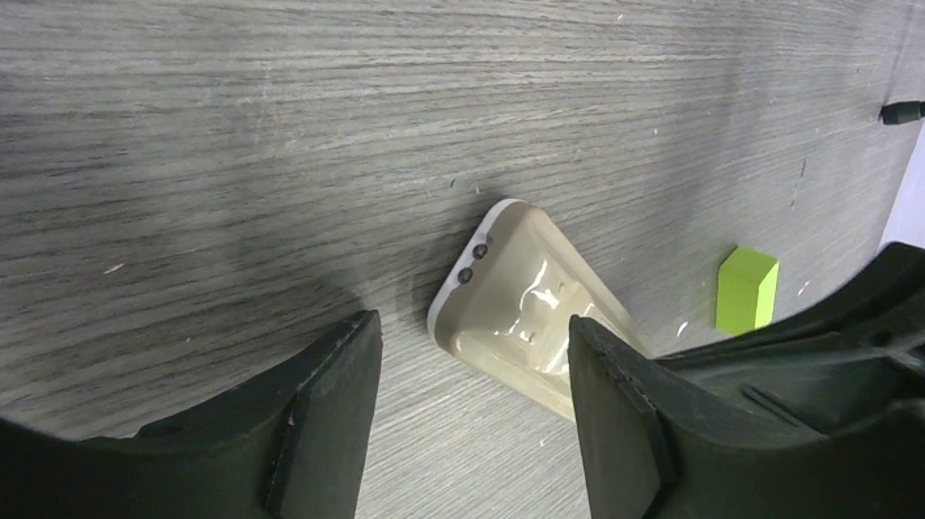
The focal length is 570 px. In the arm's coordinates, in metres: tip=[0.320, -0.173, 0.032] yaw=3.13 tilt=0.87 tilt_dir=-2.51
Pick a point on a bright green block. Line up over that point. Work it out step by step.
Bright green block: pixel (749, 268)
Spot straight below the gripper: (452, 314)
Gap right in the image ≈ 0.219 m
Gap up in the image ≈ -0.053 m (measured in the arm's xy plane; from this camera angle, the point appears above the landing spot)
Image right, in the arm's axes = (cos(yaw), sin(yaw)) = (cos(3.13), sin(3.13)) = (-1.000, 0.012)
Image up, in the arm's axes = (-sin(yaw), cos(yaw)) = (-0.012, -1.000)
Move = gap right · image right + gap up · image up = 0.219 · (-1.000, 0.012) + (-0.053) · (-0.012, -1.000) = (-0.218, 0.056) m
New position = tip + move = (0.320, -0.173) + (-0.218, 0.056) = (0.102, -0.117) m
Length of the move = √((-0.218)² + 0.056²) = 0.225 m
Lined up already (within 0.02 m)? 0.225 ≥ 0.02, so no
